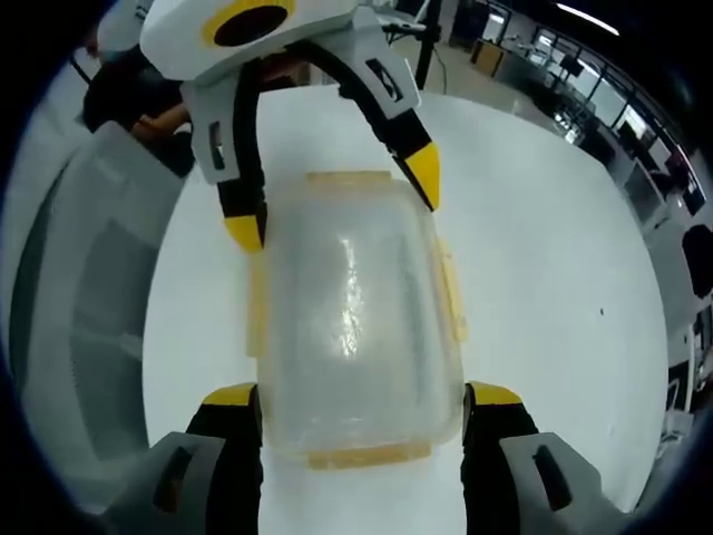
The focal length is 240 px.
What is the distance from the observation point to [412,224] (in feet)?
0.575

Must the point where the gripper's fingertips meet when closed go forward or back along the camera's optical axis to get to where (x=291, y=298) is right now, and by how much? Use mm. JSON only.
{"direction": "forward", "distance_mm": 22}

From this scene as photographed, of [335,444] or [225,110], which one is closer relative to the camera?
[225,110]

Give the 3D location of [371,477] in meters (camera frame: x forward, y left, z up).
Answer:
(0.139, -0.010, -0.166)

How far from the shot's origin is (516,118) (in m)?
0.403

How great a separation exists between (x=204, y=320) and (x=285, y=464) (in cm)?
14.5

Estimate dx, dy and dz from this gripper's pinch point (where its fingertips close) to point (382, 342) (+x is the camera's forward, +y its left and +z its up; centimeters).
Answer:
(1.6, -0.3, 1.3)

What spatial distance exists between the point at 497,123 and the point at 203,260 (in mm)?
573

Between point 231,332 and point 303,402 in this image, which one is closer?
point 303,402

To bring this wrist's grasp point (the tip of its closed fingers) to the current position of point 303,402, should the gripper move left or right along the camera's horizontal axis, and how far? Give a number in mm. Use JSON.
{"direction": "left", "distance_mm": 45}

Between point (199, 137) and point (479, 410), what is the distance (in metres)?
0.188

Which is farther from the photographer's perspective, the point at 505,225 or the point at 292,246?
the point at 505,225

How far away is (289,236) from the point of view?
165 millimetres

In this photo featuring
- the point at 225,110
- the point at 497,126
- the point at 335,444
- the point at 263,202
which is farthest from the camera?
the point at 497,126

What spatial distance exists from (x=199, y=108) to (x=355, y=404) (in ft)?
0.624

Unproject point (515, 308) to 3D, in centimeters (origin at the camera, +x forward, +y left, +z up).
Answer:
(20.4, -16.1, -3.5)

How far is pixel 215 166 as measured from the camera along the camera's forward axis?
10.5cm

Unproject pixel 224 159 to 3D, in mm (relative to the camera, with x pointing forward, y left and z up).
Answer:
(103, 74, 63)

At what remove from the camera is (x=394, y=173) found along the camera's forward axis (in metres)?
0.260

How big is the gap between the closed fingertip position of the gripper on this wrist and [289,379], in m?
0.055

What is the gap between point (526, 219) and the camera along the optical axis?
0.255 metres

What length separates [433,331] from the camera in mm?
146

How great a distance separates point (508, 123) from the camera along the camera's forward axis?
37.7cm

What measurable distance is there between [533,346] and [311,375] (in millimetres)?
218

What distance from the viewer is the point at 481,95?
2.067 meters

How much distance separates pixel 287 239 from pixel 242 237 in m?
0.035

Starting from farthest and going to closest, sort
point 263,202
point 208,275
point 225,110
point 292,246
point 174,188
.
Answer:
point 174,188
point 208,275
point 292,246
point 263,202
point 225,110
